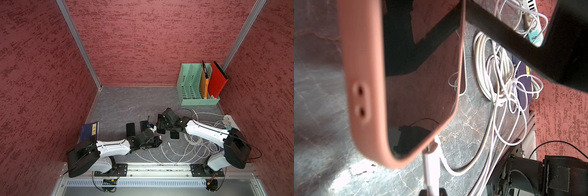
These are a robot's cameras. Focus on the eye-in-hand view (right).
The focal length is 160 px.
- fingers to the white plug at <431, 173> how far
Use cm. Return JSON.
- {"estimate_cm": 2.5}
